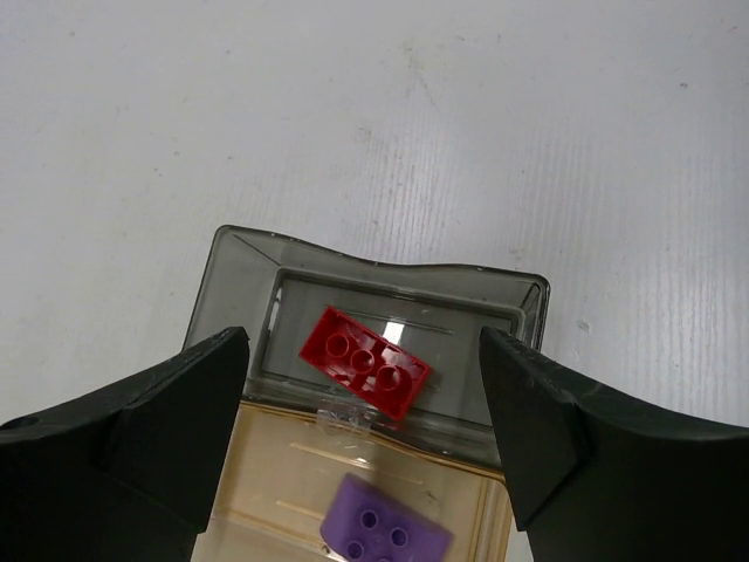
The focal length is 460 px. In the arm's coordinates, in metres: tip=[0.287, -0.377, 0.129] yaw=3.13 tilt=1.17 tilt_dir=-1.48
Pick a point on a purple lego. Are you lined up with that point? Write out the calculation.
Purple lego: at (368, 526)
Spot straight below the gripper: (414, 367)
Error right in the picture ≈ -0.024 m
Error up in the picture ≈ -0.077 m
Picture right, in the arm's axes = (cos(yaw), sin(yaw)) = (cos(3.13), sin(3.13)) = (-1.000, 0.012)
Picture up, in the arm's axes = (-sin(yaw), cos(yaw)) = (-0.012, -1.000)
Move = error right × picture right + error up × picture up = -0.024 × (-1.000, 0.012) + (-0.077) × (-0.012, -1.000) = (0.025, 0.077) m
New position = tip + move = (0.287, -0.377) + (0.025, 0.077) = (0.312, -0.300) m
Length of the move = √(0.025² + 0.077²) = 0.081 m
Lined up (within 0.02 m)? 0.081 ≥ 0.02, so no
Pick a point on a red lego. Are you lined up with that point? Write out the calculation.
Red lego: at (378, 371)
Spot straight below the gripper: (414, 367)
Error right in the picture ≈ -0.017 m
Error up in the picture ≈ -0.003 m
Picture right, in the arm's axes = (cos(yaw), sin(yaw)) = (cos(3.13), sin(3.13)) = (-1.000, 0.012)
Picture up, in the arm's axes = (-sin(yaw), cos(yaw)) = (-0.012, -1.000)
Move = error right × picture right + error up × picture up = -0.017 × (-1.000, 0.012) + (-0.003) × (-0.012, -1.000) = (0.017, 0.003) m
New position = tip + move = (0.287, -0.377) + (0.017, 0.003) = (0.304, -0.374) m
Length of the move = √(0.017² + 0.003²) = 0.017 m
Lined up (within 0.02 m)? 0.017 < 0.02, so yes
